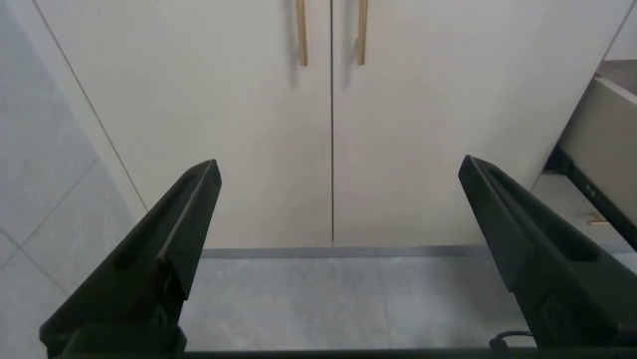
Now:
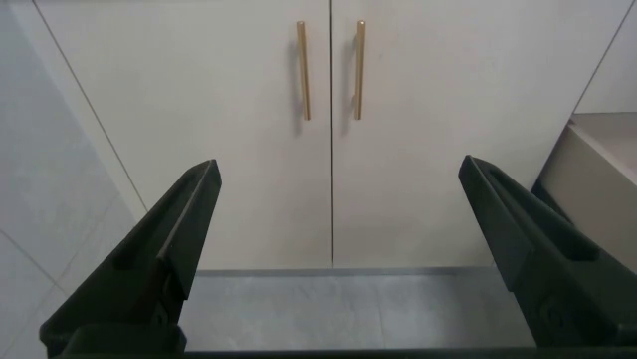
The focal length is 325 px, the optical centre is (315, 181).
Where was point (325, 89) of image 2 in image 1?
[325, 31]
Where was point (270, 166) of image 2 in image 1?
[264, 126]
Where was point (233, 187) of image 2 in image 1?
[224, 152]
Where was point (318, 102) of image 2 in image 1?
[317, 48]
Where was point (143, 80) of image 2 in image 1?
[121, 20]
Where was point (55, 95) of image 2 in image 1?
[21, 37]
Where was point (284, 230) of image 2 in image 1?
[280, 203]
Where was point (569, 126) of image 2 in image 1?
[596, 79]
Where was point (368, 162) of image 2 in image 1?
[372, 121]
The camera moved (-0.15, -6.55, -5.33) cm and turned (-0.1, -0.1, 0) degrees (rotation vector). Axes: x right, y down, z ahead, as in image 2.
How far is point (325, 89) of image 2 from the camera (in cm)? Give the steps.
Same point in image 1: (325, 31)
Lens distortion: small
With the camera's turn undone = (325, 31) rotated by (0.1, 0.1, 0) degrees = (326, 30)
Shift in y = 30 − 89 = -59 px
Pixels from centre = 30 − 181 = -151 px
Depth = (focal length × move down − pixels from centre × move ahead) / shift = (325 × (-6.55) − (-151) × (-5.33)) / (-59) = (-2128.75 − 804.83) / (-59) = -2933.58 / (-59) = 49.7 cm
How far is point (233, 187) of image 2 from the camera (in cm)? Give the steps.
Same point in image 1: (224, 152)
Lens distortion: small
With the camera's turn undone = (224, 152) rotated by (0.1, 0.1, 0) degrees = (225, 151)
Shift in y = 151 − 187 = -36 px
Pixels from centre = 151 − 181 = -30 px
Depth = (focal length × move down − pixels from centre × move ahead) / shift = (325 × (-6.55) − (-30) × (-5.33)) / (-36) = (-2128.75 − 159.9) / (-36) = -2288.65 / (-36) = 63.6 cm
